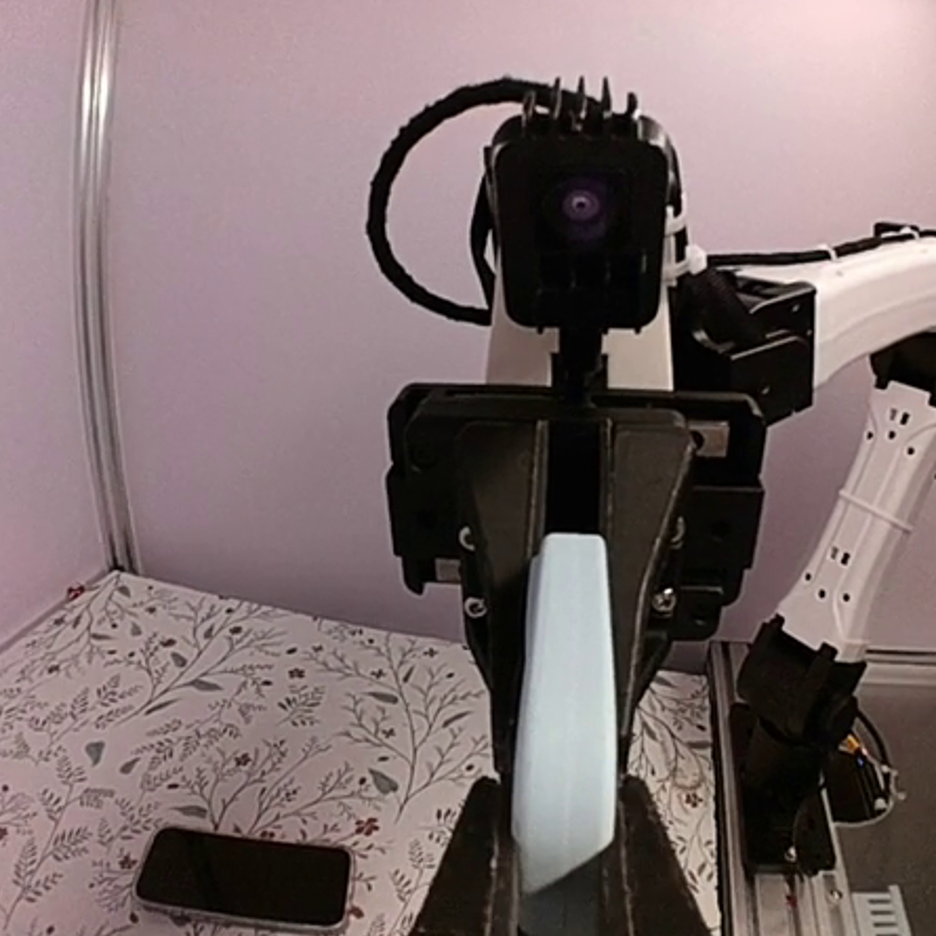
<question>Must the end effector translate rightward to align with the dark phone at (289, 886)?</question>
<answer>No</answer>
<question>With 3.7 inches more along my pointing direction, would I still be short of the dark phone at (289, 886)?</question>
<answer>Yes</answer>
